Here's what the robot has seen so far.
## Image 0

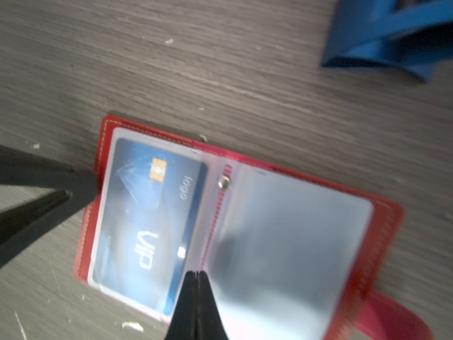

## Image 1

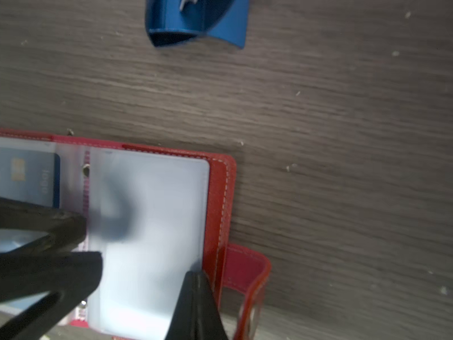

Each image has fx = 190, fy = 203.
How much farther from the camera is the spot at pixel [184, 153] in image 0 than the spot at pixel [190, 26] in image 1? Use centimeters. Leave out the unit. 2.3
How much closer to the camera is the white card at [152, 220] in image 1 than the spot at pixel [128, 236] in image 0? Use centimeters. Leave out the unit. 2.1
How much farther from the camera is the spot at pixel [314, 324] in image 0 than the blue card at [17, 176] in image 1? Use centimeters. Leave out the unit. 2.3
